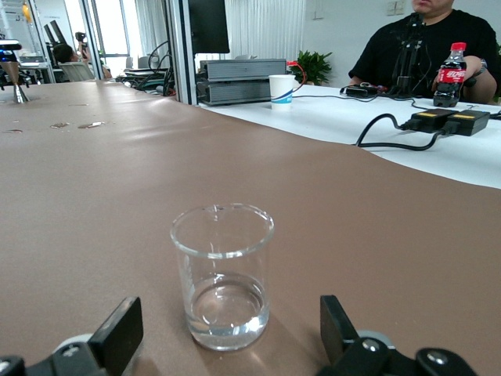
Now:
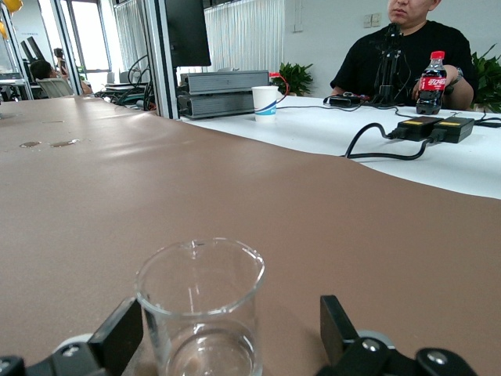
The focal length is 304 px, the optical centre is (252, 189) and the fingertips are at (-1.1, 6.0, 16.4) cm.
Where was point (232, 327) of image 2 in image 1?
[245, 279]
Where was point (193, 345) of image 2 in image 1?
[213, 292]
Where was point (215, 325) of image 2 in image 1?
[231, 277]
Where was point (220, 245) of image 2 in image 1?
[237, 210]
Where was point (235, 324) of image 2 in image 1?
[247, 278]
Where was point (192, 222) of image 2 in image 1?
[209, 199]
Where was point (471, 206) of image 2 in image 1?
[475, 196]
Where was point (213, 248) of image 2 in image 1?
[231, 212]
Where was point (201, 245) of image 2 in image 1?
[222, 209]
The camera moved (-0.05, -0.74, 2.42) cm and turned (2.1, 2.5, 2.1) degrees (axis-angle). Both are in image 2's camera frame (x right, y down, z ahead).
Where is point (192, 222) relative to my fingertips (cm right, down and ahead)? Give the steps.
In image 1: (209, 199)
Lens distortion: small
Without the rotation = (209, 199) rotated by (-2.1, -2.5, -2.1) degrees = (196, 212)
Parallax in y = 212 − 222 = -10 px
Pixels from centre = 212 − 189 = 23 px
Depth = (focal length × move down − pixels from centre × move ahead) / parallax = (304 × (-0.74) − 23 × 2.42) / (-10) = (-224.96 − 55.66) / (-10) = -280.62 / (-10) = 28.1 cm
Right of the camera = (x − centre x) × depth / focal length = (192 − 252) × 28.1 / 304 = -5.5 cm
Down from the camera = (y − centre y) × depth / focal length = (222 − 189) × 28.1 / 304 = 3.1 cm
From the fingertips = (right, down, depth) − fingertips = (-5.5, 3.1, 28.1) − (-1.1, 6.0, 16.4) = (-4.4, -2.9, 11.7) cm
Between the fingers? no
